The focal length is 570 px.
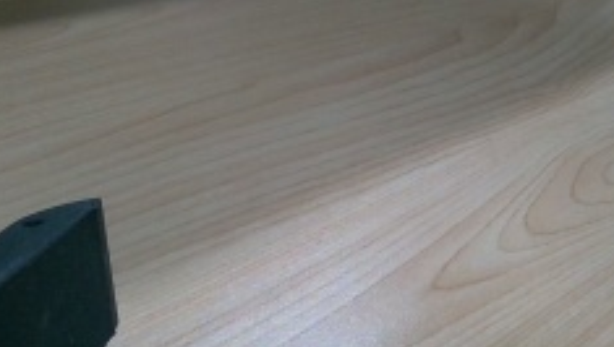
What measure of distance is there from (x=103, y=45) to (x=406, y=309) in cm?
17.6

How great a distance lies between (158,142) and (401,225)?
8.8 cm

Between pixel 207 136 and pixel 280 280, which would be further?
pixel 207 136

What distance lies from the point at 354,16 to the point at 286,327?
200 millimetres

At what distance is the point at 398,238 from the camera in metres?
0.17

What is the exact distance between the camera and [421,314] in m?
0.15

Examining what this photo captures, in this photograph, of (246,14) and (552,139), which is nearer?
(552,139)

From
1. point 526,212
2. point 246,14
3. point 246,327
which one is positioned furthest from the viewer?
point 246,14

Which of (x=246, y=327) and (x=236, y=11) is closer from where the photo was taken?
(x=246, y=327)

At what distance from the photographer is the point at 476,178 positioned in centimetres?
20.0

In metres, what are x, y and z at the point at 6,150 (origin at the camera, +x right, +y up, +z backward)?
(-0.098, 0.008, -0.187)

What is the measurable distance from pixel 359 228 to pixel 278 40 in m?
0.13

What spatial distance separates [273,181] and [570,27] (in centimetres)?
22.7

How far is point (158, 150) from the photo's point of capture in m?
0.20

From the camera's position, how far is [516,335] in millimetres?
148

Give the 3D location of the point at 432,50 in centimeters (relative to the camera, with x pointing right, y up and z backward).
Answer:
(6.2, 6.0, -27.8)

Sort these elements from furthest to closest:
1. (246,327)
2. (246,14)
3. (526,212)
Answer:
(246,14) > (526,212) > (246,327)

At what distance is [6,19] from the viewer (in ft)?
0.84

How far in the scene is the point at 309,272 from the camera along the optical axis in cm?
15.9

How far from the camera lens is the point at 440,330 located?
14.7 cm

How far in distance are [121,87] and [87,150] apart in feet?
0.13

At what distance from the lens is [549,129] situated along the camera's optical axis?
0.23 metres

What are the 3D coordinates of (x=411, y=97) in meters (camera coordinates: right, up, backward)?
(0.045, 0.032, -0.240)
